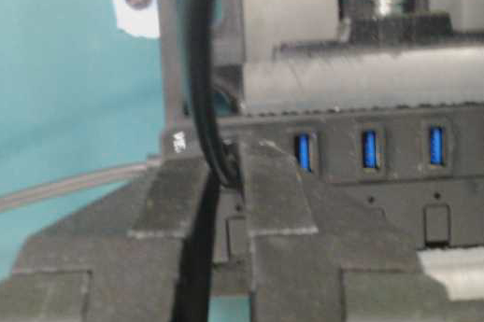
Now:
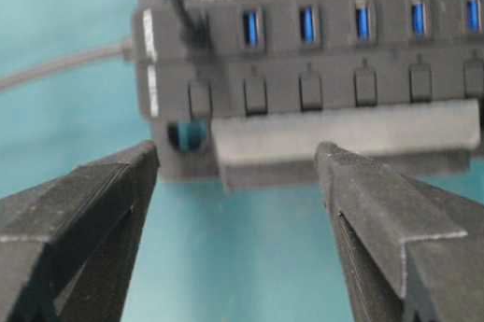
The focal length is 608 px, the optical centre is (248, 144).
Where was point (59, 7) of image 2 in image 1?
[69, 93]
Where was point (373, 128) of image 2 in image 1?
[442, 270]
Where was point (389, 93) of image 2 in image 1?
[464, 234]
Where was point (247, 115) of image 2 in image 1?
hidden
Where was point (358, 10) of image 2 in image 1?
[431, 132]
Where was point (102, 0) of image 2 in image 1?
[119, 85]
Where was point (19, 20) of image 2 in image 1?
[21, 105]
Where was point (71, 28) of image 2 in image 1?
[82, 117]
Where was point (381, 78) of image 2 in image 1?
[456, 215]
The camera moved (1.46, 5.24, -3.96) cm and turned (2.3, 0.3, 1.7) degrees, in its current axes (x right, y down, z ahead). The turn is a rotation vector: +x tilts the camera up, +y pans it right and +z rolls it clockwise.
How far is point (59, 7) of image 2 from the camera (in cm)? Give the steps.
Same point in image 1: (69, 93)
Lens distortion: small
Without the rotation = (69, 93) rotated by (-2.3, -0.3, -1.7) degrees = (65, 123)
Disparity in y = 123 - 7 = 116 px
Pixels from centre = 123 - 144 = -21 px
Depth = (focal length * move down - pixels from centre * move ahead) / disparity = (608 * 5.24 - (-21) * (-3.96)) / 116 = (3185.92 - 83.16) / 116 = 3102.76 / 116 = 26.7 cm
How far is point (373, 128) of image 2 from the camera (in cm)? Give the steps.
Same point in image 1: (442, 270)
Lens distortion: small
Without the rotation = (442, 270) rotated by (-2.3, -0.3, -1.7) degrees = (444, 290)
Disparity in y = 290 - 128 = 162 px
Pixels from centre = 290 - 144 = 146 px
Depth = (focal length * move down - pixels from centre * move ahead) / disparity = (608 * 5.24 - 146 * (-3.96)) / 162 = (3185.92 - (-578.16)) / 162 = 3764.08 / 162 = 23.2 cm
